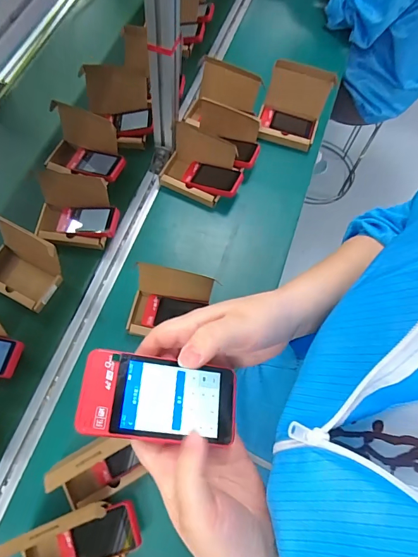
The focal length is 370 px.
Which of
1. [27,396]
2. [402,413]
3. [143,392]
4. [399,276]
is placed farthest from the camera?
[27,396]

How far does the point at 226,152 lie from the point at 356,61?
1.973 ft

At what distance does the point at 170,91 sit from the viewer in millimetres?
850

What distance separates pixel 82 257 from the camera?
0.766 metres

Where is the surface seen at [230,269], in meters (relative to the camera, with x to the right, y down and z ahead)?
(0.042, -0.019, 0.761)

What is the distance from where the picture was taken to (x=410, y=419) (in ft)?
0.764

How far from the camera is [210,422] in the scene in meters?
0.286

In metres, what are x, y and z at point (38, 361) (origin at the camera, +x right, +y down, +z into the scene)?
(-0.317, 0.153, 0.670)

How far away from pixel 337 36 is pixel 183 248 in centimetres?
83.0

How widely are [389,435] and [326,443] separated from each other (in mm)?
46

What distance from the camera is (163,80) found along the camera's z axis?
32.66 inches

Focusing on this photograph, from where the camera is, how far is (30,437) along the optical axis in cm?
61.1

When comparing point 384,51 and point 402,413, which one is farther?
point 384,51

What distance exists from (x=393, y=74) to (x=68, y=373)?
3.830ft

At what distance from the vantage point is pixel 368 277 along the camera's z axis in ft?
0.947

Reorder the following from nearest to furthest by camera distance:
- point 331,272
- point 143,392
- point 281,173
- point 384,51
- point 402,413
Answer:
point 402,413, point 143,392, point 331,272, point 281,173, point 384,51

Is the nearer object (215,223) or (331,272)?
(331,272)

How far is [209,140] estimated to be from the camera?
30.57 inches

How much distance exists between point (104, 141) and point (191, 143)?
206 millimetres

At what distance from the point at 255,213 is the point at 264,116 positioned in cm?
29.7

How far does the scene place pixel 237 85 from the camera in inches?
38.27

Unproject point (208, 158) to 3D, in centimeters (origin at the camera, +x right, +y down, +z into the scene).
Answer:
(-0.3, -26.0, 81.7)

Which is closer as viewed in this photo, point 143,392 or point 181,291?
point 143,392
